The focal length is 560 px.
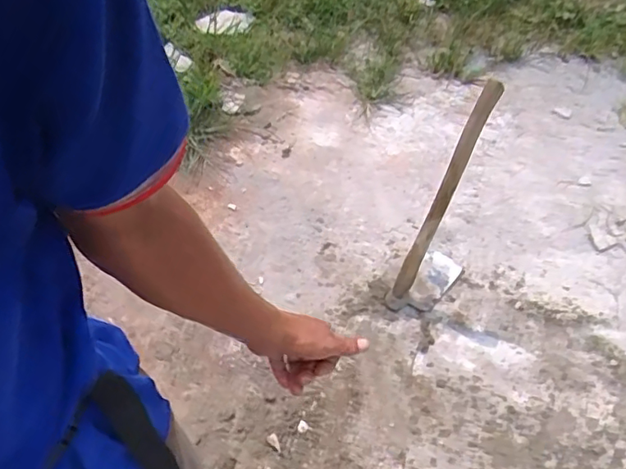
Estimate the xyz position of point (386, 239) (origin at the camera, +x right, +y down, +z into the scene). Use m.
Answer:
(0.240, 0.018, 1.851)

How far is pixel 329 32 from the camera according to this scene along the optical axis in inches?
91.41

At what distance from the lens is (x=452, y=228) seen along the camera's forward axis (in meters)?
1.877

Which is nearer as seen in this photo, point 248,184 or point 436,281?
point 436,281

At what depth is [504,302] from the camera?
68.31 inches

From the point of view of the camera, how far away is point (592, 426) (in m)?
1.509

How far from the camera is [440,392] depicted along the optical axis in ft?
4.978

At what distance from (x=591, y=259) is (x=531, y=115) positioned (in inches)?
28.15

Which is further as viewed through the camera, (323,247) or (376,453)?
(323,247)

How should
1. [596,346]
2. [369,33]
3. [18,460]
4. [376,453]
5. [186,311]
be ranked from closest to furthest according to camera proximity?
[18,460]
[186,311]
[376,453]
[596,346]
[369,33]

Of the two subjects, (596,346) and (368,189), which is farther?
(368,189)

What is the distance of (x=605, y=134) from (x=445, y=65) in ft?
2.242

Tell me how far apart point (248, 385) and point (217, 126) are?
98.8 centimetres

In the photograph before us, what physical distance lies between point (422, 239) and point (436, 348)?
1.105ft

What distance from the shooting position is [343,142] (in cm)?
204.0

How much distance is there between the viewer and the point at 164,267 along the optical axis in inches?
17.88

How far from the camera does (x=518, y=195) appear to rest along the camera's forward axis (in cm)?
200.7

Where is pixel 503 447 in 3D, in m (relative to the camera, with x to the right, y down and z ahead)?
(0.473, 0.532, 1.435)

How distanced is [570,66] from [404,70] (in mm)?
778

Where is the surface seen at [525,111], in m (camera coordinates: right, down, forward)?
(0.846, -0.490, 2.301)

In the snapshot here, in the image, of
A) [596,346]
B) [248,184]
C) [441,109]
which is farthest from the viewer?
[441,109]

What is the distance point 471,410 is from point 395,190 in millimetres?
779

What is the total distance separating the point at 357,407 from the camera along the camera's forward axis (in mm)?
1466
